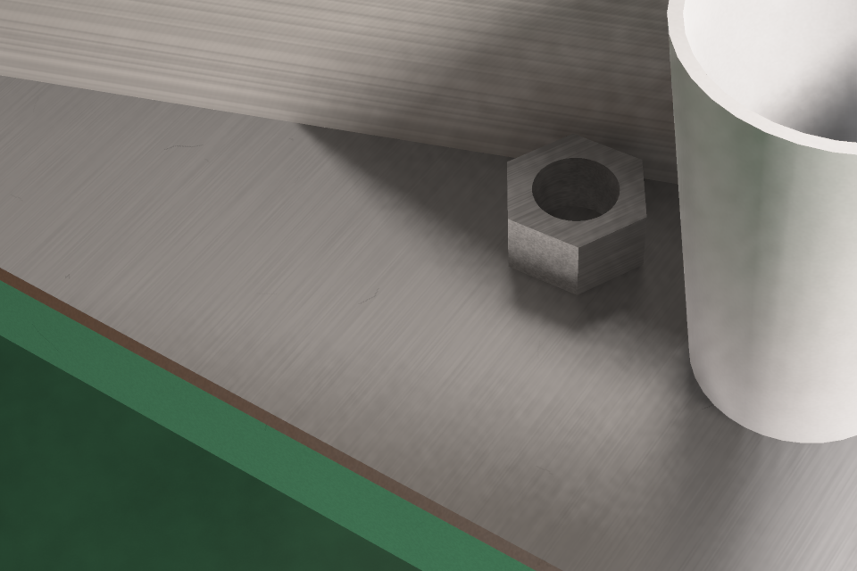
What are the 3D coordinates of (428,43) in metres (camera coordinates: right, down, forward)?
(0.000, -0.058, 0.443)

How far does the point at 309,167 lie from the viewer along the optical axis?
0.466 meters

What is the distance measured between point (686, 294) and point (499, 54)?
80 millimetres

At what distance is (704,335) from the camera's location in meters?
0.396

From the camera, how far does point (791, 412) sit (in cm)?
39.5

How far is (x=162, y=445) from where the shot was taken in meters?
1.203

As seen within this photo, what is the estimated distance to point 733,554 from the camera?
38.7cm

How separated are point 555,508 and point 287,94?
0.136 meters

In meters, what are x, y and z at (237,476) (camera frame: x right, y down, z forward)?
(-0.122, 0.123, 1.184)

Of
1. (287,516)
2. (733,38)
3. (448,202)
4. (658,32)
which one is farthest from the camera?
(287,516)

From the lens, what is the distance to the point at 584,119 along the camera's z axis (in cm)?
44.9

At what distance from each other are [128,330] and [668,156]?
13.7 cm

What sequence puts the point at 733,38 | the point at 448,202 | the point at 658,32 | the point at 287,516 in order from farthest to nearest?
the point at 287,516, the point at 448,202, the point at 658,32, the point at 733,38

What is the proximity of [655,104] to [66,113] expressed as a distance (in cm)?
15.4

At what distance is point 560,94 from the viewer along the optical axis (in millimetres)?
444

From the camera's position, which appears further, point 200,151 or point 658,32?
point 200,151

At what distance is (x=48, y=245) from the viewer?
45.2cm

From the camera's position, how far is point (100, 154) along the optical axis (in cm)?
47.2

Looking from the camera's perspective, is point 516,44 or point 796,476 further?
point 516,44

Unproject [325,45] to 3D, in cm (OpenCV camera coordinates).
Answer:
(-2.5, -5.9, 45.3)

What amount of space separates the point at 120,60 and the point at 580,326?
141 millimetres

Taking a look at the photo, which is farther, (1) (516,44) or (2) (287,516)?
(2) (287,516)

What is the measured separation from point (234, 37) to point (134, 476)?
2.510ft
